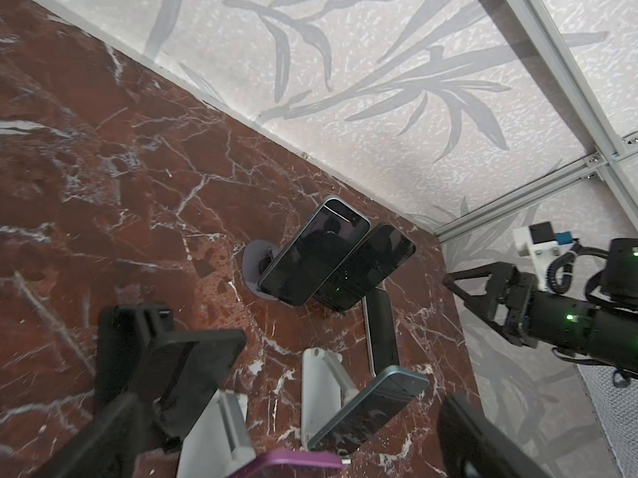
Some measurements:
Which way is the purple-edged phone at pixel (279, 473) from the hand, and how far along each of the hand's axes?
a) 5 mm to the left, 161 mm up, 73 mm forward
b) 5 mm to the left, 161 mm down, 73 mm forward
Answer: b
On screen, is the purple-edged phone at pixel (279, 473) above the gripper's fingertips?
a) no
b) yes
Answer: a
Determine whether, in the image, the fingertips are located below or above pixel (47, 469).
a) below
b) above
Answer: b
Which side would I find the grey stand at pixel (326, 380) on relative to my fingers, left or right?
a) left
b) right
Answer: b
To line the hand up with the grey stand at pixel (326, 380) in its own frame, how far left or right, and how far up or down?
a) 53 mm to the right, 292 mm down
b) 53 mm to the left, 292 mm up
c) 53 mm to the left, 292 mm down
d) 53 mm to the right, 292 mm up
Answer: a
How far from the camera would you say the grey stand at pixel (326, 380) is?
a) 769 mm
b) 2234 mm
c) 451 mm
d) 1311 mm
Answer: c
